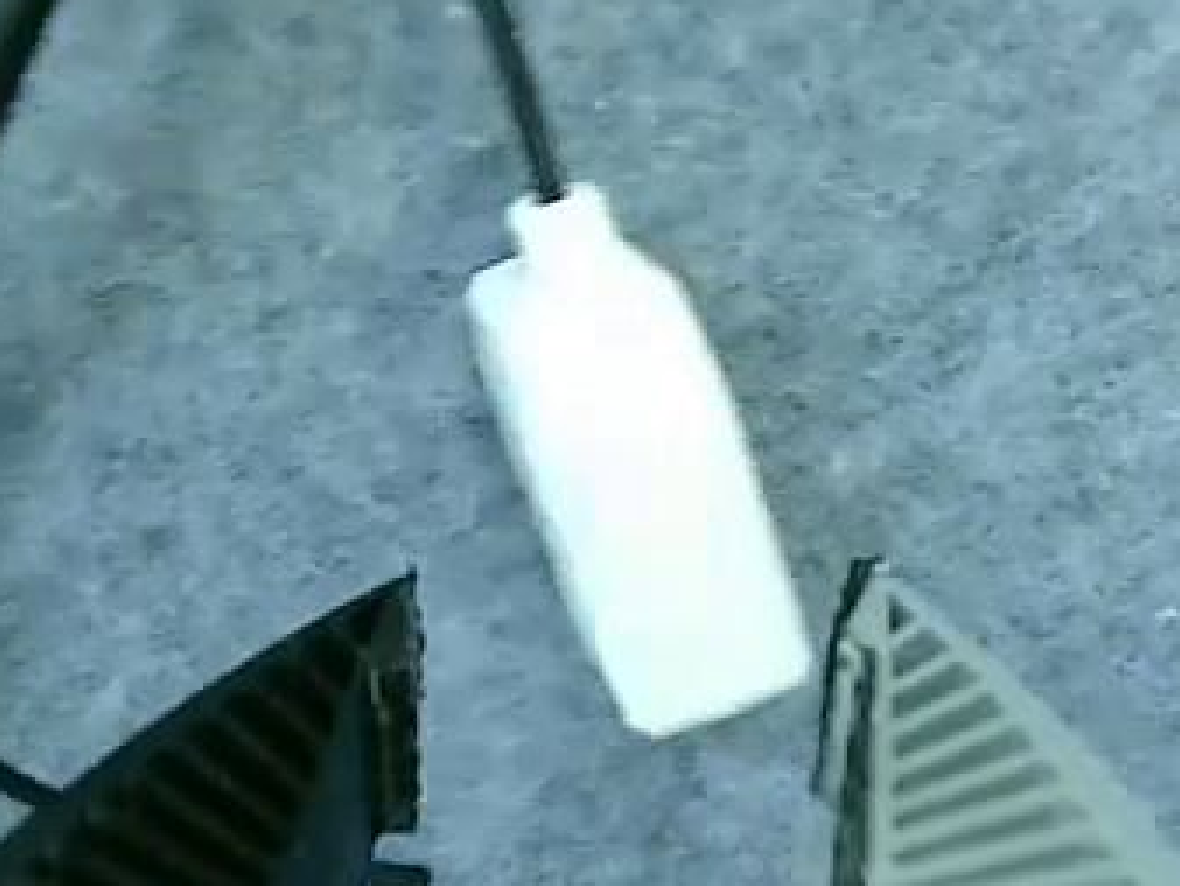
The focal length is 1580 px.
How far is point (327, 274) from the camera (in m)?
0.18
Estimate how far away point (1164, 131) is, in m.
0.17
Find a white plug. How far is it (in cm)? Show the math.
Pixel: (618, 425)
Endpoints: (537, 203), (728, 711)
Apparent size = √((728 − 537)² + (711 − 203)²) = 543 px
Actual size ≈ 5.7 cm
Depth = focal length × actual size / apparent size = 1580 × 5.7 / 543 = 16.6 cm
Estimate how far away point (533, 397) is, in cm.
16.4
